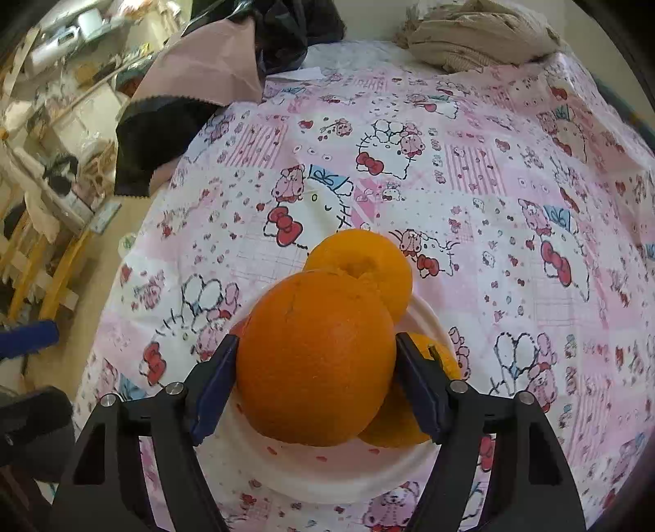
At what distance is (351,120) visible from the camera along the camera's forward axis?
36.0 centimetres

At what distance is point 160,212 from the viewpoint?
33.2 cm

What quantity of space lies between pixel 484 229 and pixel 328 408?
0.265 m

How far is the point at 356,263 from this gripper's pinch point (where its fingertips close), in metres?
0.055

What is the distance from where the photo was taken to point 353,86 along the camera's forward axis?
1.500ft

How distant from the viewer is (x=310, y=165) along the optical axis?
1.042 feet

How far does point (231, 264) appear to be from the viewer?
0.857 feet

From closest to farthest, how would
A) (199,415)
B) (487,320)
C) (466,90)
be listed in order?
(199,415) < (487,320) < (466,90)

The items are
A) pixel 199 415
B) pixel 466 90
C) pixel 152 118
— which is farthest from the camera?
pixel 466 90

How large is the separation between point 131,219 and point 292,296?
151.7cm

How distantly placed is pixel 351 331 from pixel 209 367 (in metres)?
0.056

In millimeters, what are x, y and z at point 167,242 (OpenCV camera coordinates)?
(-200, -39, 293)

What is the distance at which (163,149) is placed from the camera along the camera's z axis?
343mm

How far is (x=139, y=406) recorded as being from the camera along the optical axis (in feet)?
0.203

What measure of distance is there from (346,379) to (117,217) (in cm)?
172.7

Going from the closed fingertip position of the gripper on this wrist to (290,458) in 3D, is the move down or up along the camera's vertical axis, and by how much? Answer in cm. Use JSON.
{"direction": "down", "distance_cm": 11.4}

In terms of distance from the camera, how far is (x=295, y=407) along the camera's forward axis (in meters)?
0.077

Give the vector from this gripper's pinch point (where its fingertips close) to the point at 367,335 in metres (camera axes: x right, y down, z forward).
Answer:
(0.017, -0.014, -0.042)

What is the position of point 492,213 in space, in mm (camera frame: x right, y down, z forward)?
(212, -70, 245)

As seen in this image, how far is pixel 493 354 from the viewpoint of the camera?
177mm

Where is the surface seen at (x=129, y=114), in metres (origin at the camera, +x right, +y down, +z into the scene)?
(-0.291, -0.244, 0.250)

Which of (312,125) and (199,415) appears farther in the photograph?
(312,125)

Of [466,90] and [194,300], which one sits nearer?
[194,300]

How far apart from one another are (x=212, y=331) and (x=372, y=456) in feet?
0.604

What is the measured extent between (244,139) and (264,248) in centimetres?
22.7

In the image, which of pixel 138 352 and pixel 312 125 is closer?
pixel 138 352

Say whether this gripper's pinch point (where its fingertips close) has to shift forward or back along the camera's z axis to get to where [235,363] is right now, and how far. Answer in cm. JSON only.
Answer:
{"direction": "back", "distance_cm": 3.1}
